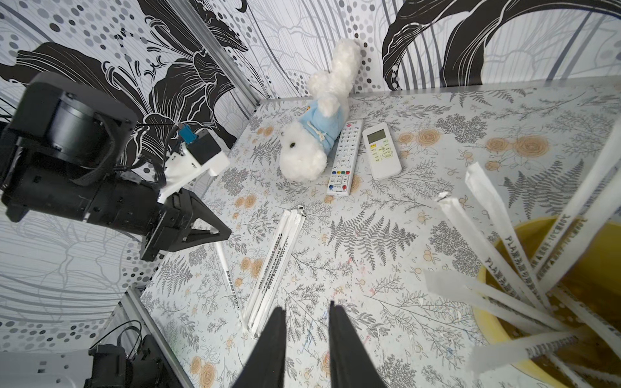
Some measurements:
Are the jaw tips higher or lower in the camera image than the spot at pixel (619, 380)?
Higher.
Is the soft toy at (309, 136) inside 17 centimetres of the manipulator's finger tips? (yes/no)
No.
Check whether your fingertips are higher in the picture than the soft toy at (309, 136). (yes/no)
No.
